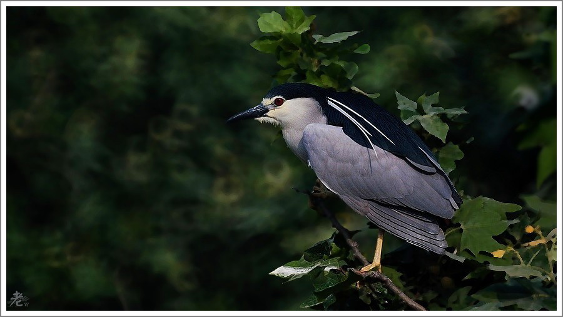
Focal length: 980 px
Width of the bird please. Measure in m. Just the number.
0.18
